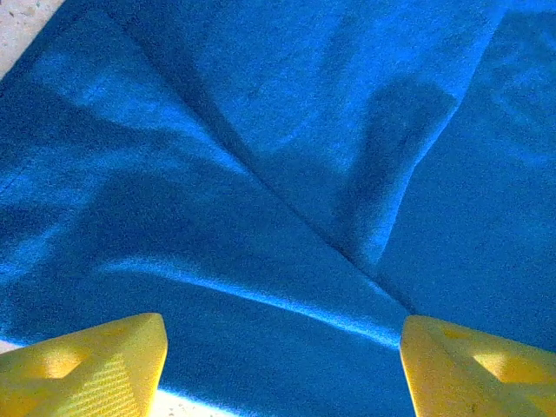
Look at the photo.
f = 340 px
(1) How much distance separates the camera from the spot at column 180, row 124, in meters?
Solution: 0.132m
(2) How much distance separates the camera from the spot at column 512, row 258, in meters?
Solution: 0.232m
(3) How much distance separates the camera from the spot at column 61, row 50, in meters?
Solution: 0.113m
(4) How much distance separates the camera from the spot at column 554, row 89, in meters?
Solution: 0.217m
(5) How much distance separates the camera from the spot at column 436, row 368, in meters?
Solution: 0.074m
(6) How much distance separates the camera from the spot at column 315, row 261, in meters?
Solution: 0.167m
